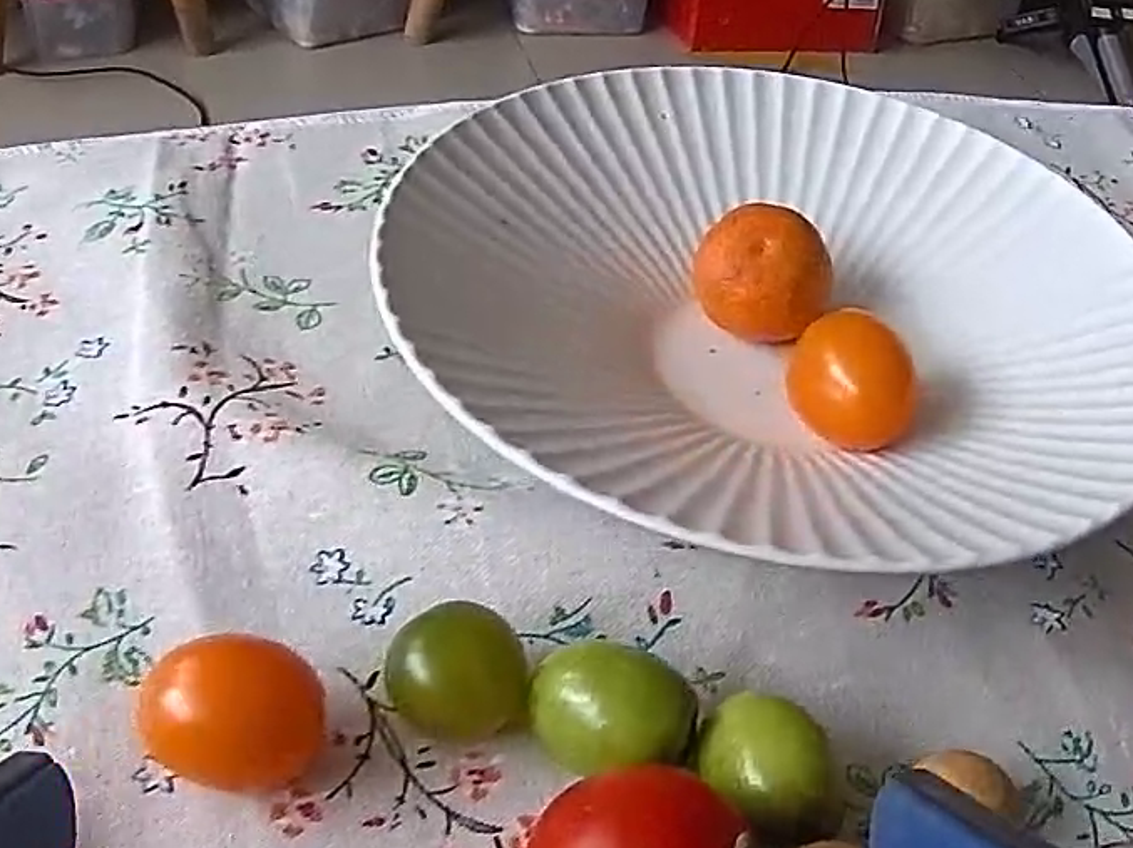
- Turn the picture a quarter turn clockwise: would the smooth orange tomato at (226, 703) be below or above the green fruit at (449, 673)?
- above
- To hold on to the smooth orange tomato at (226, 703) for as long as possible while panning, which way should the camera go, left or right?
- left
